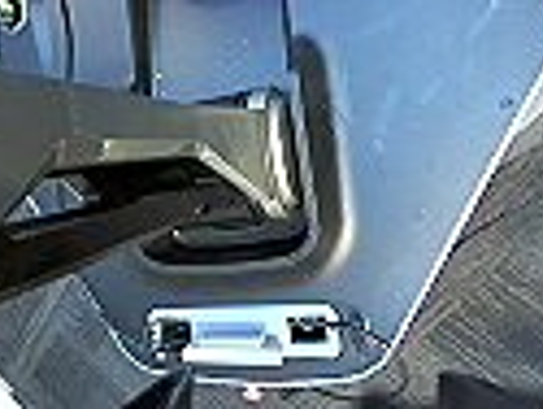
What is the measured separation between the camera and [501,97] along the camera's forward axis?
0.346 m

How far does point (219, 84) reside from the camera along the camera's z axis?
1.471ft

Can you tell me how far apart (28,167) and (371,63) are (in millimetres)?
334

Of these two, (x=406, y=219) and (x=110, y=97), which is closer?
(x=110, y=97)

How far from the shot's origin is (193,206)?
0.831ft

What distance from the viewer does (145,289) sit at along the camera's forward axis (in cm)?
47.5

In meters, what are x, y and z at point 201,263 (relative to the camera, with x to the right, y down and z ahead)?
(-0.080, 0.068, 0.434)

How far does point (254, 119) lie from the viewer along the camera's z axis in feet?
1.018

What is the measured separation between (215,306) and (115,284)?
0.145 m

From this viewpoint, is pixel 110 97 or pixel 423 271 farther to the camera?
pixel 423 271

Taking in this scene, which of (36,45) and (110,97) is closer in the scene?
(110,97)

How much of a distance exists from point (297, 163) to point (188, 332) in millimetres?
247

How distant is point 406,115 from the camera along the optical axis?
0.371 meters

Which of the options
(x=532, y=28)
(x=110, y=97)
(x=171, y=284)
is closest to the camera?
(x=110, y=97)

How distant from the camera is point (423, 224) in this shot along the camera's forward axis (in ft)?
1.217

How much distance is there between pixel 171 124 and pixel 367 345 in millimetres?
307

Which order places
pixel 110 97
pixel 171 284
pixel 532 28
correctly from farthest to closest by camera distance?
pixel 171 284 → pixel 532 28 → pixel 110 97

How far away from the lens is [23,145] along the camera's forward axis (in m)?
0.123

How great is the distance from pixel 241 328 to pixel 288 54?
306 millimetres

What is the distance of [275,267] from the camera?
0.402 meters

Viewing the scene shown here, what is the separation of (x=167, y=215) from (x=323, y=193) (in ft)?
0.685

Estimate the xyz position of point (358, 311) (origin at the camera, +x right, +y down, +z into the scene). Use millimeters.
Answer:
(90, 111, 397)

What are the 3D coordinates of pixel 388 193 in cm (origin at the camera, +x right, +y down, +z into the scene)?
(11.5, -1.1, 38.0)
